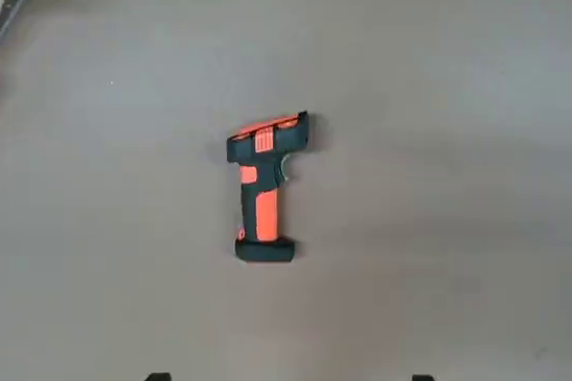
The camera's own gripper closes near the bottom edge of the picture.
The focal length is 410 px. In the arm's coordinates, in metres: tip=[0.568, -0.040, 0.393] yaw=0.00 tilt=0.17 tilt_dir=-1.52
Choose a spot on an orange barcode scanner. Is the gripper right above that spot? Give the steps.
Orange barcode scanner: pixel (261, 146)
Going straight down, the gripper lands at: (311, 199)
Error right in the image ≈ -0.057 m
Error up in the image ≈ 0.070 m
Image right, in the arm's axes = (cos(yaw), sin(yaw)) = (cos(0.00), sin(0.00)) = (1.000, 0.000)
Image up, in the arm's axes = (-sin(yaw), cos(yaw)) = (0.000, 1.000)
Move = error right · image right + error up · image up = -0.057 · (1.000, 0.000) + 0.070 · (0.000, 1.000) = (-0.057, 0.070) m
New position = tip + move = (0.568, -0.040) + (-0.057, 0.070) = (0.511, 0.030) m
Distance to move = √((-0.057)² + 0.070²) = 0.090 m
Lined up (within 0.02 m)? 0.090 ≥ 0.02, so no
